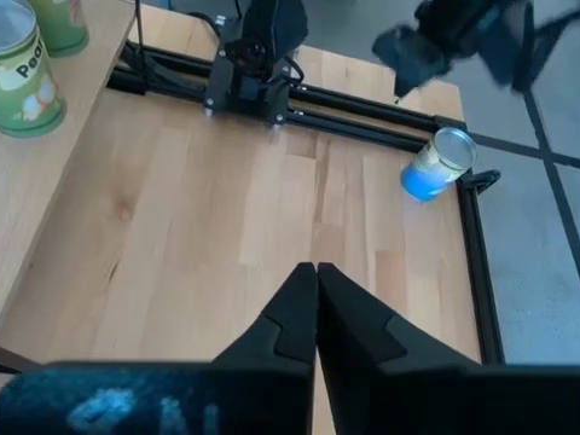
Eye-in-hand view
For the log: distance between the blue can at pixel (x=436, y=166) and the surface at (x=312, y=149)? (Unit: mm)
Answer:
184 mm
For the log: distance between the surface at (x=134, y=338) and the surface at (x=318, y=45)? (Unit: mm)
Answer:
1902 mm
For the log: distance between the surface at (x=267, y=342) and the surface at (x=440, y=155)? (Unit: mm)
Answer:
535 mm
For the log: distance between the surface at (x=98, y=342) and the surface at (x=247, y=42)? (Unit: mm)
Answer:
402 mm
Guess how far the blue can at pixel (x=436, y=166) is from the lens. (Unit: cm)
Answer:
55.5 cm
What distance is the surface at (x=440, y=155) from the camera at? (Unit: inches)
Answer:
21.3 in
